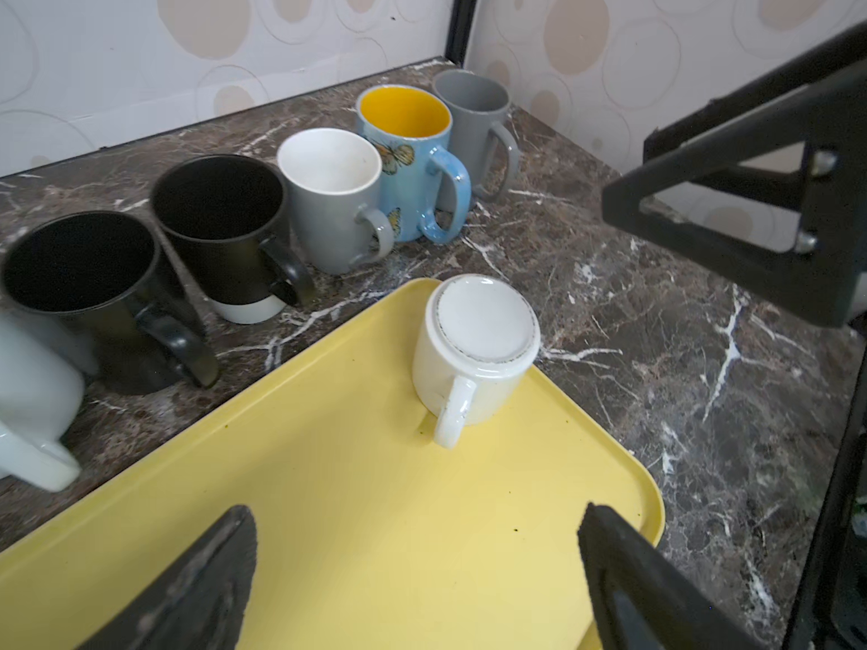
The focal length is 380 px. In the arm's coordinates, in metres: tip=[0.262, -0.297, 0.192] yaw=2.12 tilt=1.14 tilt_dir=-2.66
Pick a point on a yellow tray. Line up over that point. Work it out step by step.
Yellow tray: at (419, 542)
Spot straight below the gripper: (375, 591)
Gap right in the image ≈ 0.027 m
Gap up in the image ≈ 0.025 m
Image right, in the arm's axes = (cos(yaw), sin(yaw)) = (cos(2.12), sin(2.12)) = (-0.522, 0.853)
Image up, in the arm's axes = (-sin(yaw), cos(yaw)) = (-0.853, -0.522)
Move = gap right * image right + gap up * image up = 0.027 * (-0.522, 0.853) + 0.025 * (-0.853, -0.522) = (-0.035, 0.010) m
New position = tip + move = (0.262, -0.297) + (-0.035, 0.010) = (0.227, -0.287) m
Length of the move = sqrt((-0.035)^2 + 0.010^2) = 0.036 m
Lined up before moving (within 0.02 m)? 0.036 >= 0.02, so no
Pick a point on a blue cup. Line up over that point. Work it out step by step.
Blue cup: at (404, 119)
Spot straight below the gripper: (375, 591)
Gap right in the image ≈ -0.001 m
Gap up in the image ≈ 0.355 m
Image right, in the arm's axes = (cos(yaw), sin(yaw)) = (cos(2.12), sin(2.12)) = (-0.522, 0.853)
Image up, in the arm's axes = (-sin(yaw), cos(yaw)) = (-0.853, -0.522)
Move = gap right * image right + gap up * image up = -0.001 * (-0.522, 0.853) + 0.355 * (-0.853, -0.522) = (-0.302, -0.186) m
New position = tip + move = (0.262, -0.297) + (-0.302, -0.186) = (-0.040, -0.483) m
Length of the move = sqrt((-0.302)^2 + (-0.186)^2) = 0.355 m
Lined up before moving (within 0.02 m)? 0.355 >= 0.02, so no
